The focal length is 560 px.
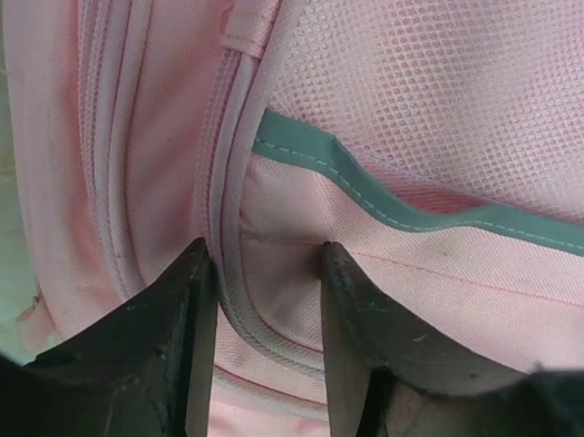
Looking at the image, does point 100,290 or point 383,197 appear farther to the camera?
point 100,290

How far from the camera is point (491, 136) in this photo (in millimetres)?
155

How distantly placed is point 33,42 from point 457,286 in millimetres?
136

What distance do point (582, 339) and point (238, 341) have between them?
0.389ft

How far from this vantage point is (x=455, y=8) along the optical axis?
13.9cm

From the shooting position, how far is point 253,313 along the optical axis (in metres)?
0.152

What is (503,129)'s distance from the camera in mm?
156

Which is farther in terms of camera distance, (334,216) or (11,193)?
(11,193)

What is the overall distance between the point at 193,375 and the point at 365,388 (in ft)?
0.119

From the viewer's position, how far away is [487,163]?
15.8 centimetres

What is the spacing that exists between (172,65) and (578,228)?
0.131 metres

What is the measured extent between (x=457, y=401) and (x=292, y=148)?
0.314 ft

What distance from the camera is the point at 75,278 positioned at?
0.173 metres

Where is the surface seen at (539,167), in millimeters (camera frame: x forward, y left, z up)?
(165, -72, 15)

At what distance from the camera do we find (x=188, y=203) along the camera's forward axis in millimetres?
148

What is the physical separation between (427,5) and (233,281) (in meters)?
0.085

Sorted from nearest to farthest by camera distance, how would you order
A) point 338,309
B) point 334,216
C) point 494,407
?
point 494,407
point 338,309
point 334,216

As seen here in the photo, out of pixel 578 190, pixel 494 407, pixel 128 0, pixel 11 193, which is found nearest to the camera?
pixel 494 407

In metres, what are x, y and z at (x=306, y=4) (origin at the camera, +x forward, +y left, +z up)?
(0.127, -0.003, 0.050)

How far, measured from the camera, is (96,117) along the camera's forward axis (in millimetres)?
137

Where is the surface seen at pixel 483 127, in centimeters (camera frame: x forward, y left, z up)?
(15.4, -5.2, 2.5)

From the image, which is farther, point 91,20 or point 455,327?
point 455,327

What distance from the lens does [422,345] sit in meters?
0.082
